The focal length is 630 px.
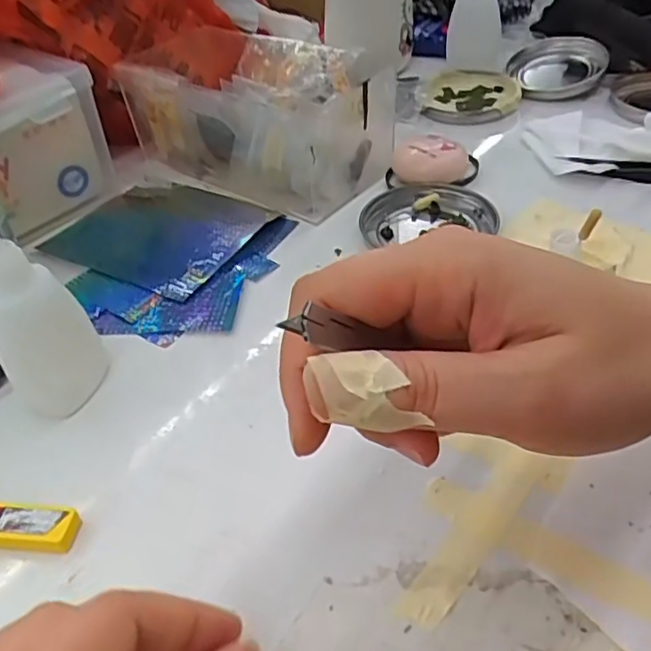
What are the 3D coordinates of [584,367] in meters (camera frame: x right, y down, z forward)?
(0.064, 0.010, 0.155)

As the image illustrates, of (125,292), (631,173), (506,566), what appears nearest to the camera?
(506,566)

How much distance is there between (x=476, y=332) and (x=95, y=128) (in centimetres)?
32.8

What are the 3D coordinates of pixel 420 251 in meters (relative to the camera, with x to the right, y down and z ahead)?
(0.025, -0.020, 0.168)

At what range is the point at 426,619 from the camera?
21.0 cm

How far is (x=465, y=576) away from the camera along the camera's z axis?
21.9 centimetres

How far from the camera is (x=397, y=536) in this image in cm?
23.3

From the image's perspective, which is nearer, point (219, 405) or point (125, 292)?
point (219, 405)

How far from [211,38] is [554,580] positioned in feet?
1.398

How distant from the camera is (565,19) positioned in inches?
20.33

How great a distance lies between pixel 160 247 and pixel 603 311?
0.918 ft

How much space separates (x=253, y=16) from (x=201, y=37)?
0.211 ft

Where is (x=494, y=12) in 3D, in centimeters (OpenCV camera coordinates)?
(14.1, -26.1, 52.4)

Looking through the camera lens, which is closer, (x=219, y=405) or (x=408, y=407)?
(x=408, y=407)

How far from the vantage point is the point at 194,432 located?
0.273 metres

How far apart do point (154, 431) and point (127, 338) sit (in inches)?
2.64

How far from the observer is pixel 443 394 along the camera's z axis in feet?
0.507

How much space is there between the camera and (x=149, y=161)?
0.466 m

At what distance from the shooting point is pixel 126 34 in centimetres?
42.8

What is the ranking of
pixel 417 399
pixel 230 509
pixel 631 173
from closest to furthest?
pixel 417 399, pixel 230 509, pixel 631 173

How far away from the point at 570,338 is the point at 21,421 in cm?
24.0

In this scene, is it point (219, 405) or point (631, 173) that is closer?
point (219, 405)

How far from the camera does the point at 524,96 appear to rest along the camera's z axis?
0.497 meters
